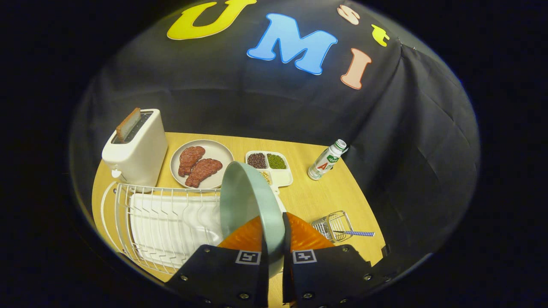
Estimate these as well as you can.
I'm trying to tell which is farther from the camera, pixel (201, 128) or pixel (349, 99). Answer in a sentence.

The more distant is pixel (349, 99).

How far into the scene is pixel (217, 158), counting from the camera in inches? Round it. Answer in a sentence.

It's about 17 inches away.

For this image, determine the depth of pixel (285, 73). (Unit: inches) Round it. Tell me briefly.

Estimated at 19 inches.

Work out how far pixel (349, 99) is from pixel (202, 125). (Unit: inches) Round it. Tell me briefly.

Roughly 31 inches in a straight line.

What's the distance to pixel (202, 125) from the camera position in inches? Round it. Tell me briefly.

22 inches.

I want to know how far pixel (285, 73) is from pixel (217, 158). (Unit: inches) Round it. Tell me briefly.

Roughly 19 inches in a straight line.

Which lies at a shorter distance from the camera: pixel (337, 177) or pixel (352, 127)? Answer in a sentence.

Pretty sure it's pixel (337, 177).

